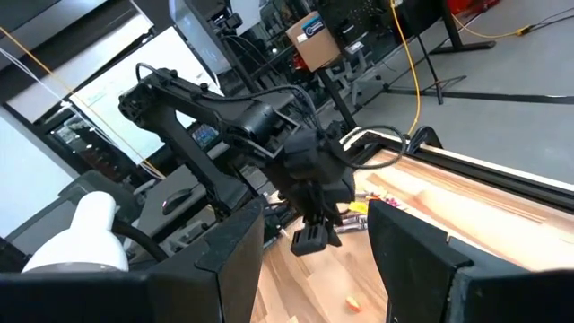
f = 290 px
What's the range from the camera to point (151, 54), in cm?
294.6

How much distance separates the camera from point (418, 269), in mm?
71

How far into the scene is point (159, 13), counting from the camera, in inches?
117.7

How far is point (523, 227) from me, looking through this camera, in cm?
37.0

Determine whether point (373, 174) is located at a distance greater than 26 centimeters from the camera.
yes

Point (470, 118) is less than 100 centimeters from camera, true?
no

